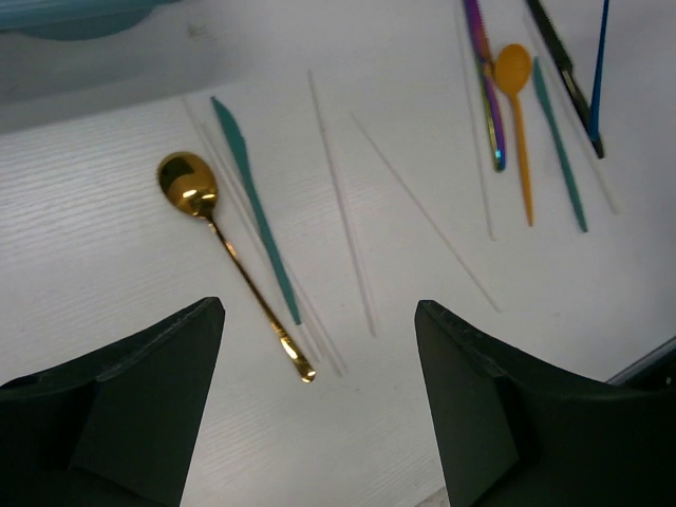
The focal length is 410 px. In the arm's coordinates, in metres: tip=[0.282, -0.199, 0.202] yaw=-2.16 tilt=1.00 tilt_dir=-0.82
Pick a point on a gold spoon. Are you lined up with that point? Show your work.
Gold spoon: at (190, 185)
Where the gripper would land if it went straight down: (248, 298)
Error right in the picture ≈ -0.046 m
Error up in the picture ≈ 0.083 m
Picture right, in the arm's axes = (cos(yaw), sin(yaw)) = (cos(-2.16), sin(-2.16)) = (-0.556, -0.831)
Picture up, in the arm's axes = (-sin(yaw), cos(yaw)) = (0.831, -0.556)
Move = error right · picture right + error up · picture up = -0.046 · (-0.556, -0.831) + 0.083 · (0.831, -0.556) = (0.095, -0.008) m
Target = tip + move = (0.282, -0.199) + (0.095, -0.008) = (0.377, -0.207) m
Length of the move = √(0.095² + (-0.008)²) = 0.095 m
Lined up (within 0.02 m)? 0.095 ≥ 0.02, so no
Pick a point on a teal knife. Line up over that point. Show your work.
Teal knife: at (254, 201)
Where the gripper would land if it went straight down: (248, 298)
Error right in the picture ≈ 0.002 m
Error up in the picture ≈ 0.076 m
Picture right, in the arm's axes = (cos(yaw), sin(yaw)) = (cos(-2.16), sin(-2.16)) = (-0.556, -0.831)
Picture up, in the arm's axes = (-sin(yaw), cos(yaw)) = (0.831, -0.556)
Move = error right · picture right + error up · picture up = 0.002 · (-0.556, -0.831) + 0.076 · (0.831, -0.556) = (0.062, -0.044) m
Target = tip + move = (0.282, -0.199) + (0.062, -0.044) = (0.344, -0.243) m
Length of the move = √(0.062² + (-0.044)²) = 0.076 m
Lined up before moving (within 0.02 m)? 0.076 ≥ 0.02, so no
